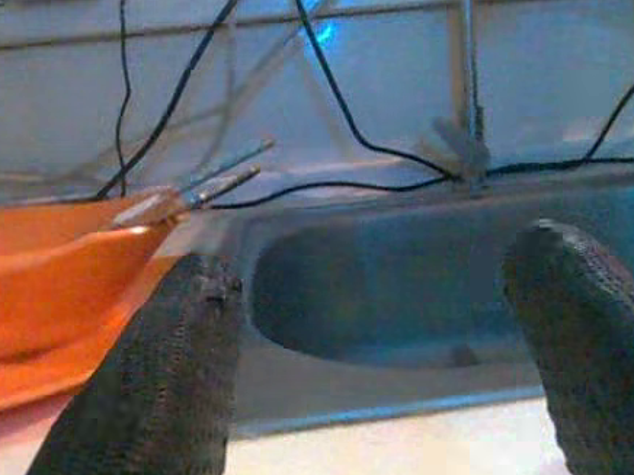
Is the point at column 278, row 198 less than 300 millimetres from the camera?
No.
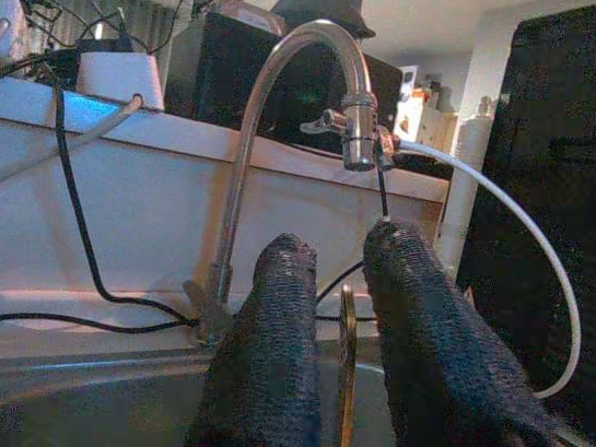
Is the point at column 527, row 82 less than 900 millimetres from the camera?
Yes.
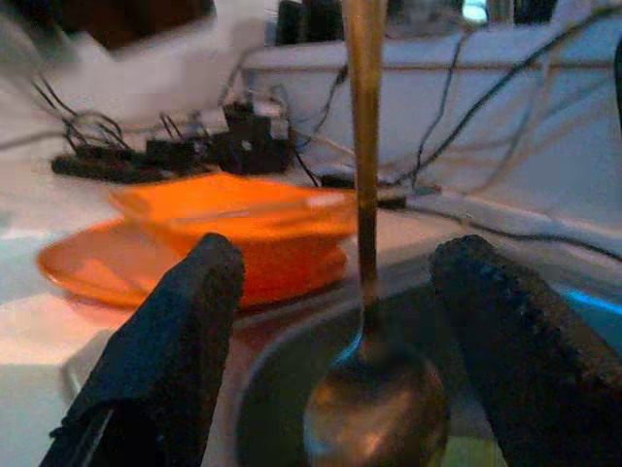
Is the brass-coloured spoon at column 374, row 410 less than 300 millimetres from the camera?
Yes.
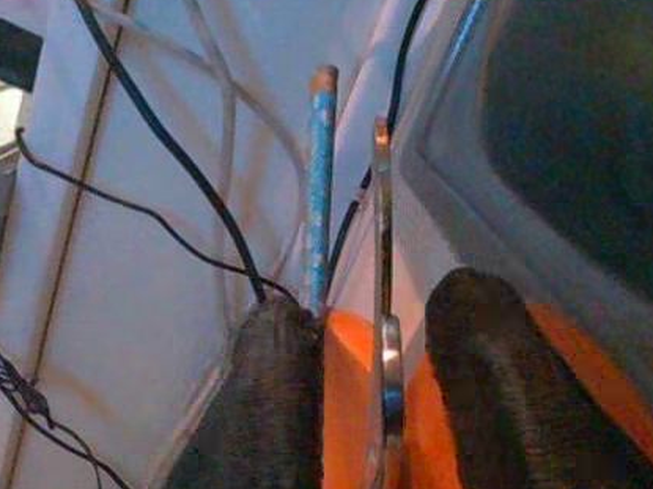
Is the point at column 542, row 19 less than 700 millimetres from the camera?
Yes.
